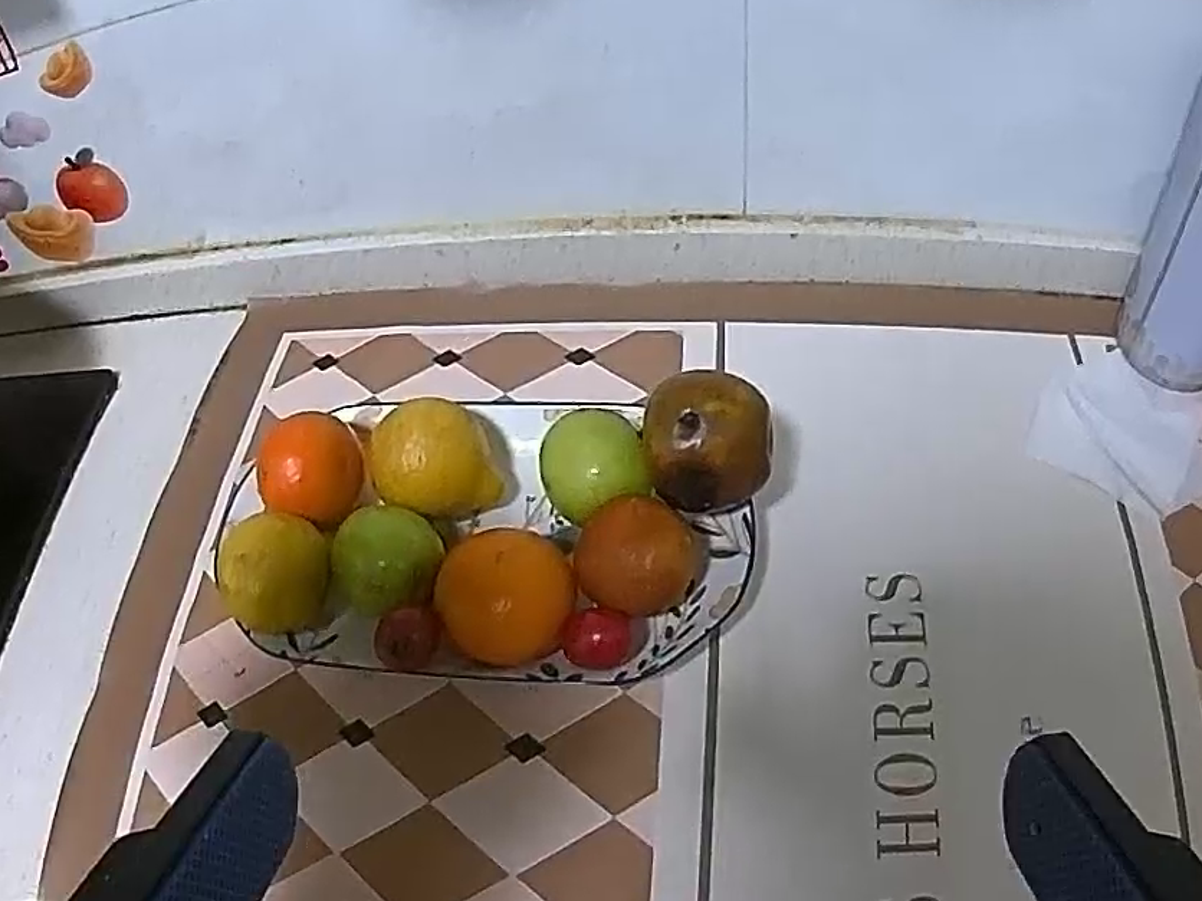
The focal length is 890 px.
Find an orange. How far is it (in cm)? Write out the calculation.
Pixel: (505, 587)
Edges: (434, 597), (574, 597)
Apparent span = 574 - 434 = 140 px
Real span ~ 6.2 cm
Depth = focal length * real span / apparent span = 890 * 6.2 / 140 = 39.4 cm
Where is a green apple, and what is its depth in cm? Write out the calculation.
Pixel: (384, 546)
Edges: (364, 612), (402, 509)
Apparent span = sqrt((402 - 364)**2 + (612 - 509)**2) = 110 px
Real span ~ 5.2 cm
Depth = focal length * real span / apparent span = 890 * 5.2 / 110 = 42.1 cm
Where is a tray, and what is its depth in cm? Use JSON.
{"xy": [672, 638], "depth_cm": 40.3}
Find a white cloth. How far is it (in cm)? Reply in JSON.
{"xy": [1127, 437], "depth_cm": 45.7}
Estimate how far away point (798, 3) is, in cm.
41.0
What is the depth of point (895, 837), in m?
0.36
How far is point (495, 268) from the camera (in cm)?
56.0
